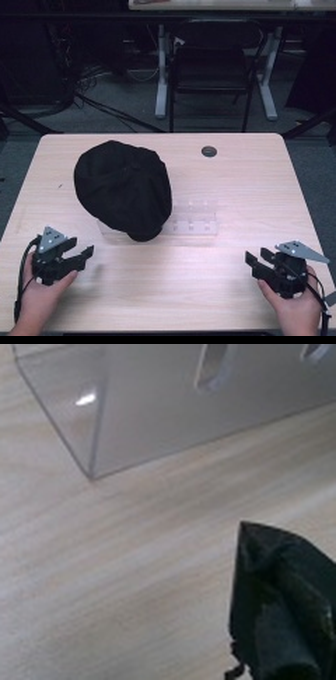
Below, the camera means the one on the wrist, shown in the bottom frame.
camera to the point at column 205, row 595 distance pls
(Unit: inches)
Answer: 6.2 in
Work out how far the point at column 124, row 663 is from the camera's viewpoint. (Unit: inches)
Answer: 5.5 in
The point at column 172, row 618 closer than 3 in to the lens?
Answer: No
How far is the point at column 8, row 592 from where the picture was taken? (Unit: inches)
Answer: 5.7 in
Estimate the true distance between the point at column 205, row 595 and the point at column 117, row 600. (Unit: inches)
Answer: 1.0 in
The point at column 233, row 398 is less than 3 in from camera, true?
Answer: No
